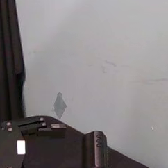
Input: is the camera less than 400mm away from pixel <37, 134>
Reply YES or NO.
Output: YES
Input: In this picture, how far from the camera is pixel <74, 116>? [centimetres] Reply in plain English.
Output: The distance between the lens and pixel <74, 116> is 69.1cm.
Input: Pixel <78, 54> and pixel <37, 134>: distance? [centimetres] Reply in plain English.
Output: Taking depth into account, pixel <78, 54> and pixel <37, 134> are 35.2cm apart.
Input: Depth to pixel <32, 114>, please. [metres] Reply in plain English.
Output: Pixel <32, 114> is at a depth of 0.892m.
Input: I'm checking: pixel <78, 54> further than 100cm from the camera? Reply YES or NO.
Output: NO
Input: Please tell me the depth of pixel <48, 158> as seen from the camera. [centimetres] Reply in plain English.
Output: In camera coordinates, pixel <48, 158> has a depth of 54.0cm.
